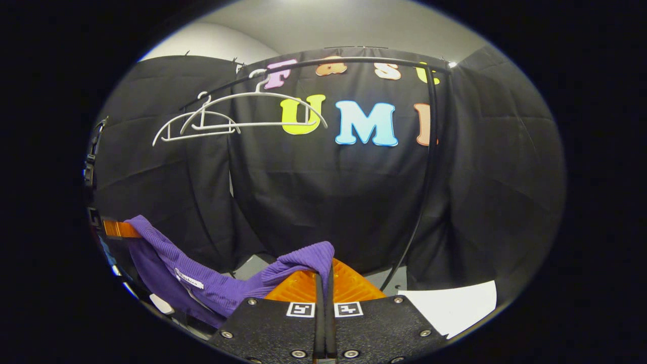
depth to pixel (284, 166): 103 cm
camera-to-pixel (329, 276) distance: 11 cm
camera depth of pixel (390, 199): 96 cm
